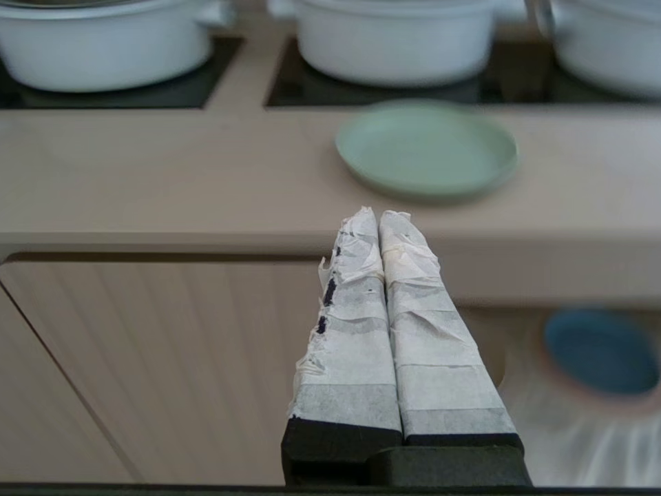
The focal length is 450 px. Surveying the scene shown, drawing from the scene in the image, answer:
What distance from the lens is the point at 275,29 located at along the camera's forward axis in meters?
0.865

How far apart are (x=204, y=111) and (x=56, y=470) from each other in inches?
24.95

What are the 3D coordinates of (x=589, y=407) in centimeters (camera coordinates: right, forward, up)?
(40.4, 68.2, -24.9)

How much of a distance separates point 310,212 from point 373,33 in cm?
31.9

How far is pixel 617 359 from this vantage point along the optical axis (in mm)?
744

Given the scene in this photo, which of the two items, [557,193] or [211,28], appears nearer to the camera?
[557,193]

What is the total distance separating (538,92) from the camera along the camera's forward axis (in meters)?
0.631

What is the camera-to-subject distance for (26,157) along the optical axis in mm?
537

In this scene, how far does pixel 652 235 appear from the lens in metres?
0.395

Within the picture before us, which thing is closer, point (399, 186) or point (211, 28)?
point (399, 186)

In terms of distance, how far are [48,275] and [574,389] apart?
29.21 inches

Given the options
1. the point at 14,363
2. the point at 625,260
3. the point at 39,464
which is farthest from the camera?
the point at 39,464

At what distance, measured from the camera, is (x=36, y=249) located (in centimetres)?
45.1

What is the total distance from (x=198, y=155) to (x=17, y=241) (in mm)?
200

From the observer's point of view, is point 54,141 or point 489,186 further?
point 54,141

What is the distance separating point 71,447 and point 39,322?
0.983 ft

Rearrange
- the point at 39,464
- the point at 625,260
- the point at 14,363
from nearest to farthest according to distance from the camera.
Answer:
1. the point at 625,260
2. the point at 14,363
3. the point at 39,464

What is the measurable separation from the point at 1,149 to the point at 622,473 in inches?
37.72

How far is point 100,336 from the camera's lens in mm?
513

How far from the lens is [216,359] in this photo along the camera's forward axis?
0.530 m

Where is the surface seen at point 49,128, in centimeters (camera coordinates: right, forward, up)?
(-36.7, 59.3, 15.6)

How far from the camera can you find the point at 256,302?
1.532ft

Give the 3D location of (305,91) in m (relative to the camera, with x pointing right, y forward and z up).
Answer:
(-0.035, 0.640, 0.222)
